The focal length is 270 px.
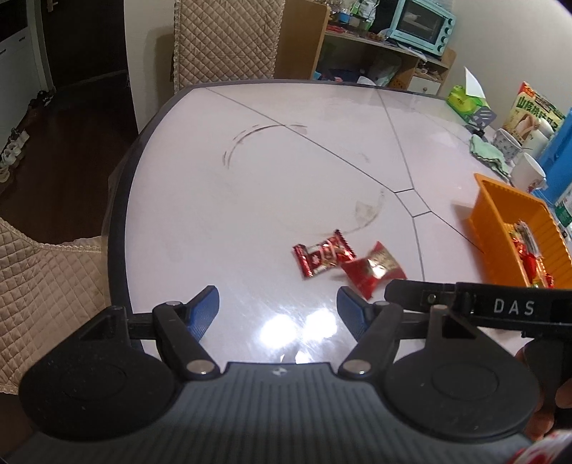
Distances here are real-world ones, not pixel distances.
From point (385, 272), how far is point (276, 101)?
0.363 meters

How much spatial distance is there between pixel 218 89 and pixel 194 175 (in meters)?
0.247

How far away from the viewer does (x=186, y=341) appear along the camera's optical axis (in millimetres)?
71

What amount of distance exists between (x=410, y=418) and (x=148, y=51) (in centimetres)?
138.7

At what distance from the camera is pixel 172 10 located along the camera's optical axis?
81.3cm

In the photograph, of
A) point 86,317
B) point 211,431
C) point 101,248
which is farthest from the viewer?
point 86,317

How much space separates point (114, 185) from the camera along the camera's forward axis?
0.924 ft

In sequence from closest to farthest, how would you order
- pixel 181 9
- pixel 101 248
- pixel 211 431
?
pixel 211 431
pixel 101 248
pixel 181 9

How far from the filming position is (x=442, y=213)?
0.343 metres

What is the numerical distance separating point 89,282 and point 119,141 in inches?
48.80

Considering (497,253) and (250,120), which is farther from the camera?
(250,120)

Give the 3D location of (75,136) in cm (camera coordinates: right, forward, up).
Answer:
(-141.3, 138.2, 62.1)

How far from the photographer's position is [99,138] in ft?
4.576

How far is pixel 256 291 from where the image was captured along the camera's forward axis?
234 mm

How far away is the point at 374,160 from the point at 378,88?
35.9cm

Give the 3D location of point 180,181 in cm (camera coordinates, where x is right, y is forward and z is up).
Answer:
(-11.6, 29.7, 5.2)

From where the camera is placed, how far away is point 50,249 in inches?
20.47

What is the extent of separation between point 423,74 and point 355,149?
1186mm

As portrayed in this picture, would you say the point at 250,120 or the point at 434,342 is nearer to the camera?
the point at 434,342

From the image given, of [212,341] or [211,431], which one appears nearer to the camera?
[211,431]

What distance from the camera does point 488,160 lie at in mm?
470

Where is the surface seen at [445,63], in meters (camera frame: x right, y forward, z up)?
(0.965, 1.103, 0.940)

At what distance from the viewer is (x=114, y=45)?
5.537 ft
